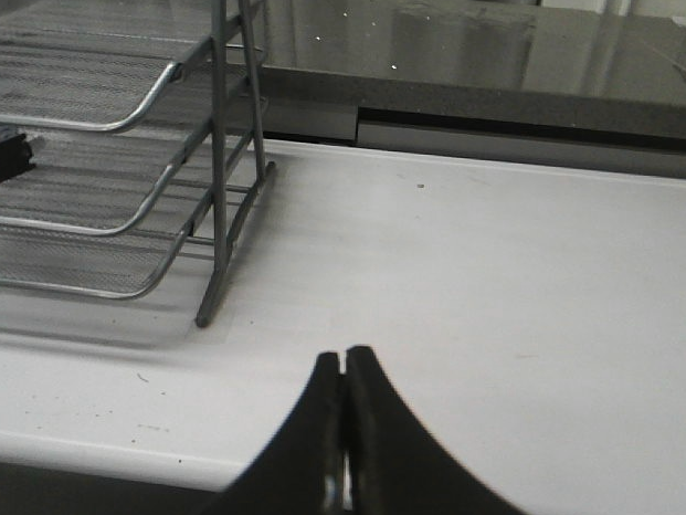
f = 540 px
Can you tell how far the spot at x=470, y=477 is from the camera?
About 2.7 in from the camera.
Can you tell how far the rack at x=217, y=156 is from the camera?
About 16.2 in from the camera.
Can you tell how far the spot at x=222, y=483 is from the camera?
About 12.6 in from the camera.
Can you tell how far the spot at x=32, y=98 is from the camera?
About 13.6 in from the camera.
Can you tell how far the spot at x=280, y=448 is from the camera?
About 3.1 in from the camera.
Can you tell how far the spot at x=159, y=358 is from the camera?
About 15.2 in from the camera.
